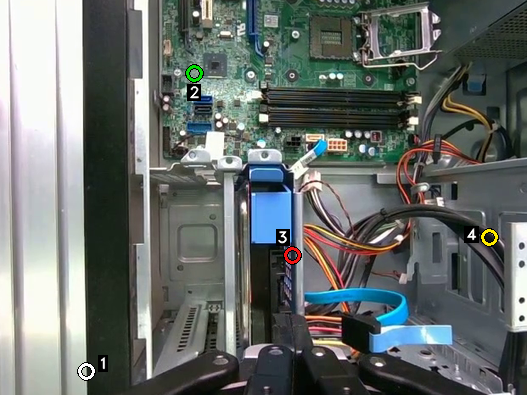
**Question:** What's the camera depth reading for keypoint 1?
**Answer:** Depth: 5.7 inches.

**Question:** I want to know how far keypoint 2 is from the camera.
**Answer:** Close to 11.9 inches.

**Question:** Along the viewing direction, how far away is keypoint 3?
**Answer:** Close to 7.1 inches.

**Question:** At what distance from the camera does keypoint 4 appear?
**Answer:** It's about 8.7 inches away.

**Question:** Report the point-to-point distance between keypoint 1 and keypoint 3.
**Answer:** Roughly 4.3 inches.

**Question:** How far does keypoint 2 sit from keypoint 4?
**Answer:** It's about 10.5 inches.

